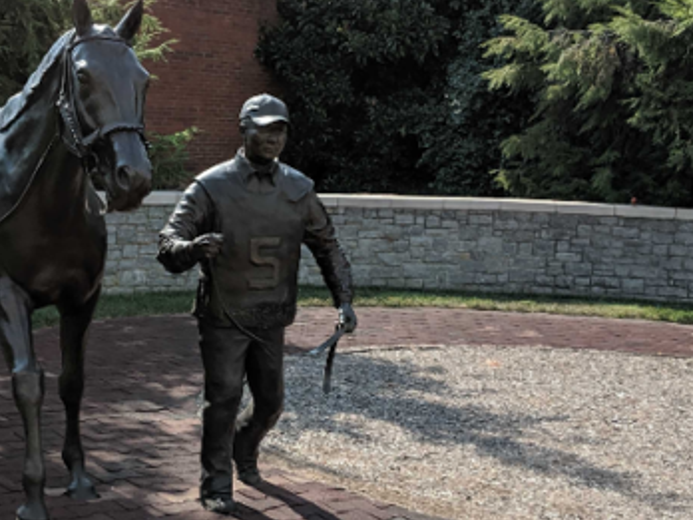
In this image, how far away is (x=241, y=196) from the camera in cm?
524

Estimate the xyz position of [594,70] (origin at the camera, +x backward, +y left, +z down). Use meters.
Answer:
(-13.63, -3.11, -2.37)

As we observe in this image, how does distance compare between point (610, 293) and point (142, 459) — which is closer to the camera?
point (142, 459)

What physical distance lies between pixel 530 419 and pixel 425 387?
1117 millimetres

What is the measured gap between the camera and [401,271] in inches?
547

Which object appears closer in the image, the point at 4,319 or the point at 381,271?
the point at 4,319

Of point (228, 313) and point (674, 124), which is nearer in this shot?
point (228, 313)

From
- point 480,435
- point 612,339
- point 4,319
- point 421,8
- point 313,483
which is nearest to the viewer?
point 4,319

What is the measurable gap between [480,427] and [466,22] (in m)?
10.6

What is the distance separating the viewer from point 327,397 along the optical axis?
8.19 metres

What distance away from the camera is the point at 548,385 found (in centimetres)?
906

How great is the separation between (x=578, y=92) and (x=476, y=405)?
23.1ft

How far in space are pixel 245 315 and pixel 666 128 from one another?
9194mm

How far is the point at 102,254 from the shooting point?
5.25 metres

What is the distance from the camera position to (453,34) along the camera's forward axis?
17.4 metres

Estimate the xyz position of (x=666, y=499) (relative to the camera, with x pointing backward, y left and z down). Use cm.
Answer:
(-626, -182, 136)

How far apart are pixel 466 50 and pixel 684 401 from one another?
9296 mm

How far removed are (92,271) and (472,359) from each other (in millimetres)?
5372

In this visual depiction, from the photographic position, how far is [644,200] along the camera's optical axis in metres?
14.1

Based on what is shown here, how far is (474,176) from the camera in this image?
1694 centimetres

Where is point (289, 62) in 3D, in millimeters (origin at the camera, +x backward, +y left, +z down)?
(-18643, 979, -3402)

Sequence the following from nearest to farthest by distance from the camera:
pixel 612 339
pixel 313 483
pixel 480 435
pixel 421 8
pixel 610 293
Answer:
pixel 313 483
pixel 480 435
pixel 612 339
pixel 610 293
pixel 421 8

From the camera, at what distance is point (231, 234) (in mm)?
5224
